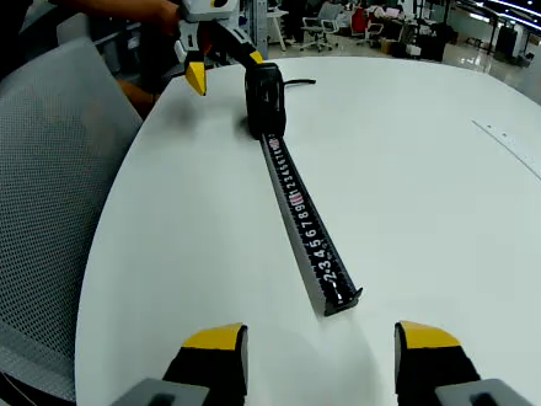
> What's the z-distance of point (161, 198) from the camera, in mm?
It's 257 mm away.
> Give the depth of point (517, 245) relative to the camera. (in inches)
The camera is 6.4 in from point (517, 245).
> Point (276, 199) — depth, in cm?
Approximately 24.0 cm.
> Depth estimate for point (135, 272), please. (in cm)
Its depth is about 19.5 cm.
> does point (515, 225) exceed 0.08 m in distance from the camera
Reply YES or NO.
YES
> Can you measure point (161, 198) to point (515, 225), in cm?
Approximately 37.5 cm.
